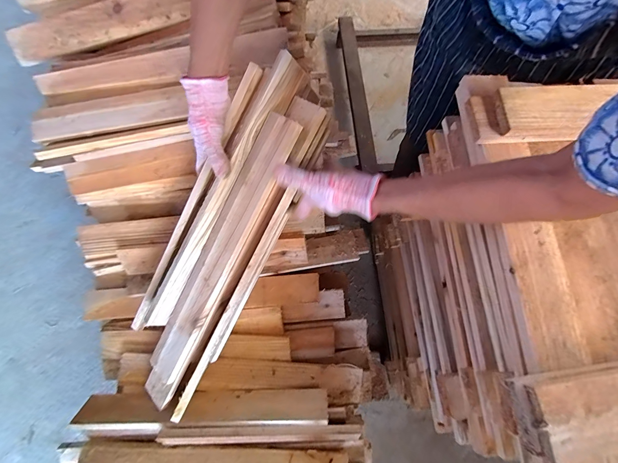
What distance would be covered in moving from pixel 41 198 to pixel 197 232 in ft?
3.503

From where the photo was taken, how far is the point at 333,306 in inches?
24.45

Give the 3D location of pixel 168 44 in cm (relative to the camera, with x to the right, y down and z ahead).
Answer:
(-26.6, -35.3, 54.6)

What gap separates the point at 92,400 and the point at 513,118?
854 millimetres

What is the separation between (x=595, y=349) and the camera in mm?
300

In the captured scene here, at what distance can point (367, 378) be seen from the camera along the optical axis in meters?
0.601

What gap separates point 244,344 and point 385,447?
63.3cm

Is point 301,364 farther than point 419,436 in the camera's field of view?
No

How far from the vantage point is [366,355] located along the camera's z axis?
626mm

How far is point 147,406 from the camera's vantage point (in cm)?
59.8

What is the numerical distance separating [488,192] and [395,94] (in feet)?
3.683

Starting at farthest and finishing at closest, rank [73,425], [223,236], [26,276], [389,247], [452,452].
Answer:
[26,276]
[452,452]
[389,247]
[73,425]
[223,236]

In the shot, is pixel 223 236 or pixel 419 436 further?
pixel 419 436

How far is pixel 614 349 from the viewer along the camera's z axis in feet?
0.989

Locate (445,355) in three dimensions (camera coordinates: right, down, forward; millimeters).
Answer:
(248, 226, 524)

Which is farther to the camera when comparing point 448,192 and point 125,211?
point 125,211

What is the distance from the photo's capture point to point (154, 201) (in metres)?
0.599

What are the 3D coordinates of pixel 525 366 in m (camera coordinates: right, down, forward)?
(0.227, 0.142, 0.302)

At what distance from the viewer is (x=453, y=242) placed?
0.469m

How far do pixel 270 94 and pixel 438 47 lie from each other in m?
0.323

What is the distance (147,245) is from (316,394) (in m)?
0.444

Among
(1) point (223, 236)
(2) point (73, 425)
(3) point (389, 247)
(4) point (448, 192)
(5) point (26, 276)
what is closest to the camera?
(4) point (448, 192)

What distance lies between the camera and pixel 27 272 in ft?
3.378
